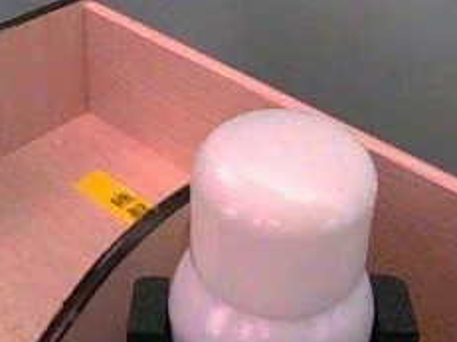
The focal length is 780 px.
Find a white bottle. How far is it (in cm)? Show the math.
Position in the image: (270, 313)
Endpoints: (171, 291), (370, 297)
Size in pixels = √((370 − 171)² + (297 − 291)²) = 199 px
Real size ≈ 3.8 cm
Depth = focal length × real size / size in pixels = 780 × 3.8 / 199 = 14.9 cm
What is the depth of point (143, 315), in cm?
15.0
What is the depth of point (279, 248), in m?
0.132
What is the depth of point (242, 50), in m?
0.401
